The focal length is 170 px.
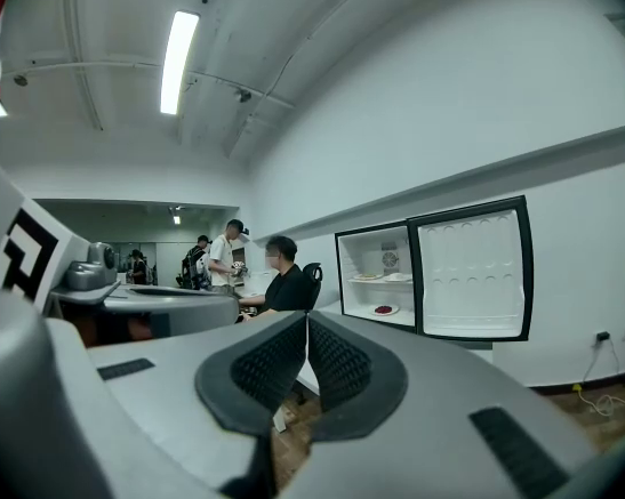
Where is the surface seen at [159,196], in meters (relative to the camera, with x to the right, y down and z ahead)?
(-2.481, -0.786, 2.149)

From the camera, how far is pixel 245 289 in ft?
6.387

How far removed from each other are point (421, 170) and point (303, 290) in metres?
1.123

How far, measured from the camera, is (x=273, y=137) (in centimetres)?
225.6

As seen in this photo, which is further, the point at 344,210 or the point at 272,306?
the point at 344,210

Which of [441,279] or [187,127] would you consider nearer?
[441,279]

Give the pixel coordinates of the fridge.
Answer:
[379,274]

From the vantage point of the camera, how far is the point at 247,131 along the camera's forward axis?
7.391 feet

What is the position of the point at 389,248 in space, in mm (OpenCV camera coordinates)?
(426, -1, 917)

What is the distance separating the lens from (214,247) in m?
1.699

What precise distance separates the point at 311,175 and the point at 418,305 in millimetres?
1543

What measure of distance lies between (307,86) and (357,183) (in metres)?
1.547

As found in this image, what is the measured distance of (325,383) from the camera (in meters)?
0.089

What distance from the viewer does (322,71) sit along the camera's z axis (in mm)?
1363

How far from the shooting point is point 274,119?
6.828 feet

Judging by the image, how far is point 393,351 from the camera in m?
0.062

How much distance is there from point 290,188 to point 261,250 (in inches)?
49.80
